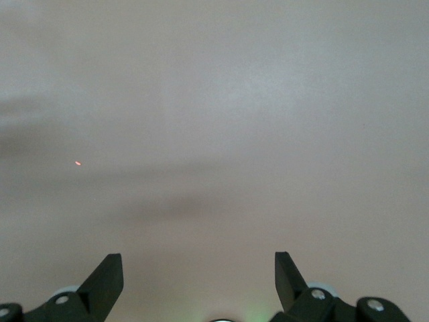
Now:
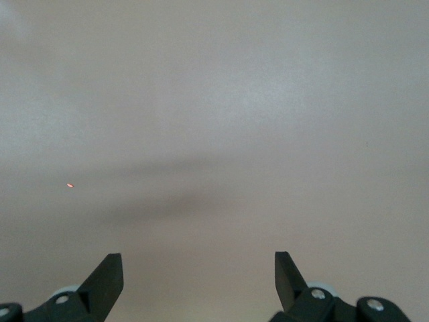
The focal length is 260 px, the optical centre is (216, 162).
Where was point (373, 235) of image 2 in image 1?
[369, 214]
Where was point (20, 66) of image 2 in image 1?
[31, 47]
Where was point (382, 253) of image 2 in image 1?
[377, 232]
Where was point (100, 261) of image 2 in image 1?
on the gripper
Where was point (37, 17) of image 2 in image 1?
out of view
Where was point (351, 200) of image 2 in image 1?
[348, 179]
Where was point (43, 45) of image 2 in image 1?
[53, 27]
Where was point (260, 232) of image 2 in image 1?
[260, 210]
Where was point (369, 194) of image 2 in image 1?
[366, 174]
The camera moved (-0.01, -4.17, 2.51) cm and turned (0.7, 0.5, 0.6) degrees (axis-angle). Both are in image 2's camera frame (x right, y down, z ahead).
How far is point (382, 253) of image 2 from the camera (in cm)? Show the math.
In image 1: (377, 232)
Lens distortion: small
Corrected for the turn = (377, 232) rotated by (-0.7, -0.5, -0.6) degrees = (375, 233)
Disparity in y = 233 - 253 = -20 px
Pixels from centre = 233 - 162 = 71 px
Depth = (focal length * move down - pixels from centre * move ahead) / disparity = (260 * (-4.17) - 71 * 2.51) / (-20) = (-1084.2 - 178.21) / (-20) = -1262.41 / (-20) = 63.1 cm
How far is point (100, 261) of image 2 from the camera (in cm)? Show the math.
In image 1: it moves with the camera, so can't triangulate
Depth ≈ 65.0 cm
